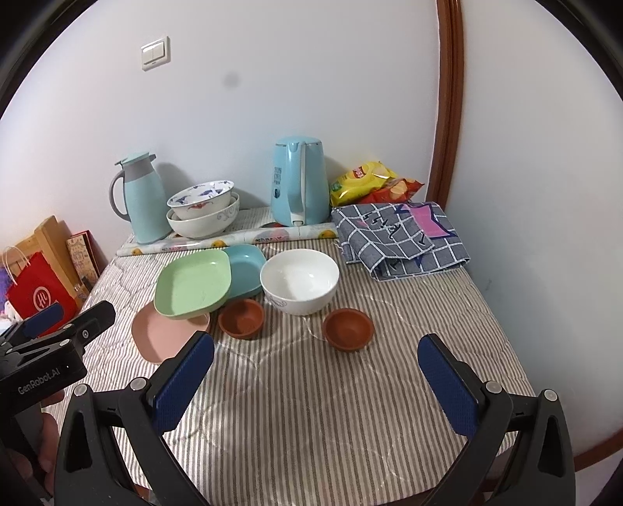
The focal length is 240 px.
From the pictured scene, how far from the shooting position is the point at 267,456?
0.694 feet

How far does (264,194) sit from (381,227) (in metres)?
0.36

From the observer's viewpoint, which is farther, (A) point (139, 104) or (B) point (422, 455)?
(A) point (139, 104)

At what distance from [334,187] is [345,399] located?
1.598 feet

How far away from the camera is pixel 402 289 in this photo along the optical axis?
0.41m

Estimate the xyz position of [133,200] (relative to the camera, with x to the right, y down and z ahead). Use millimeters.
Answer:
(-466, -166, 465)

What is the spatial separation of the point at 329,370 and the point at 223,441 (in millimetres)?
174

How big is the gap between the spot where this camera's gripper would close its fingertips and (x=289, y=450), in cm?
20.5

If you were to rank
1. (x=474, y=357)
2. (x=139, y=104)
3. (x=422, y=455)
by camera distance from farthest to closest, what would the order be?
(x=139, y=104), (x=474, y=357), (x=422, y=455)

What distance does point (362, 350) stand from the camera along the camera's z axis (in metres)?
0.33

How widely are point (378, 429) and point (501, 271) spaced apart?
0.47 metres

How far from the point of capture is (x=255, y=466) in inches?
7.83

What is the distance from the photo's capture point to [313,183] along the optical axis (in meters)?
0.51

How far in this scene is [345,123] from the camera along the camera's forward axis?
560mm

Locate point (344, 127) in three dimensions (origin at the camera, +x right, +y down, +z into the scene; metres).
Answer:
(0.074, -0.369, 0.566)

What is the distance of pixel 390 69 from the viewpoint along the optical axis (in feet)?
1.51

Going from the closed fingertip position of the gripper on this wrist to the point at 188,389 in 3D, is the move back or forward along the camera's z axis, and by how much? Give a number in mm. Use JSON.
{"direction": "back", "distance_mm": 51}

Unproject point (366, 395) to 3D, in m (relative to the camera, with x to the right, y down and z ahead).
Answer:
(0.065, 0.169, 0.274)

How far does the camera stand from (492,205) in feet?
1.50

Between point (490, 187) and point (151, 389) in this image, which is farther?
point (490, 187)

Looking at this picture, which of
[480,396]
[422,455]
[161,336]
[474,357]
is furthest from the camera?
[161,336]

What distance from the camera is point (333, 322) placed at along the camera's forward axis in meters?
0.34

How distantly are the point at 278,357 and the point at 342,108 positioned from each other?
1.951ft

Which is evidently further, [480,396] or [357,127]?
[357,127]

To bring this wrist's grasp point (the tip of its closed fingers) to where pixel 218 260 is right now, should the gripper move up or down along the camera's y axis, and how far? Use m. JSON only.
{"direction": "up", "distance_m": 0.044}

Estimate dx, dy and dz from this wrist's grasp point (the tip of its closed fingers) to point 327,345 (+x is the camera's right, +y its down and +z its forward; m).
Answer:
(0.015, 0.080, 0.206)

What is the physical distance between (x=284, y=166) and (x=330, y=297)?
11.99 inches
